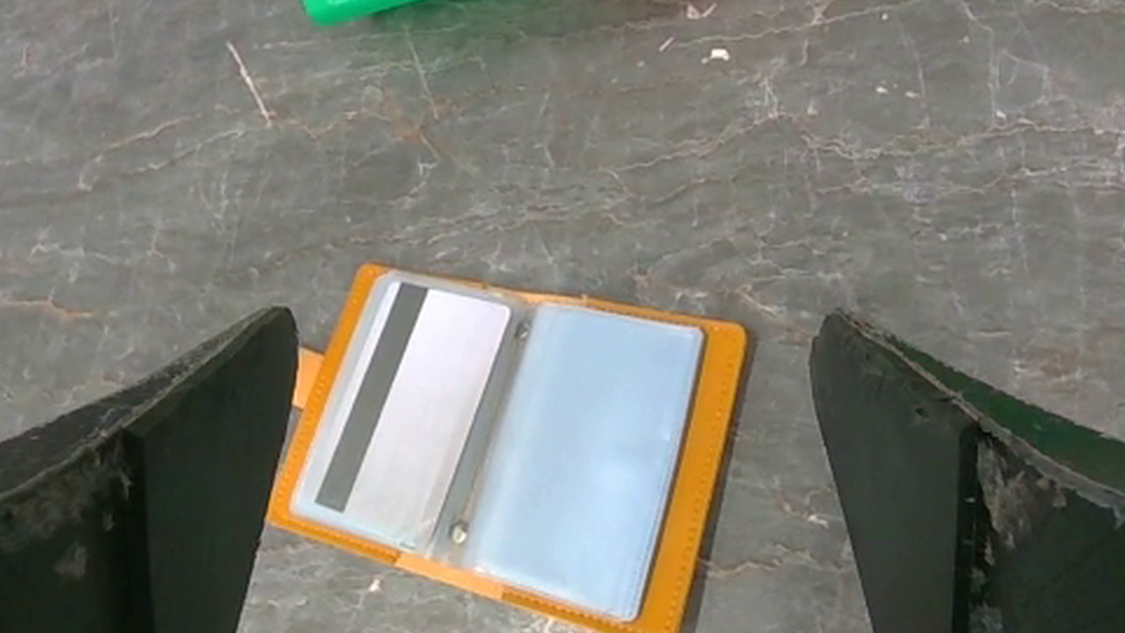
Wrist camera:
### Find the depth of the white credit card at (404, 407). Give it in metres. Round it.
Roughly 0.33 m

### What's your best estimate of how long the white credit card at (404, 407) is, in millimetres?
Roughly 91 mm

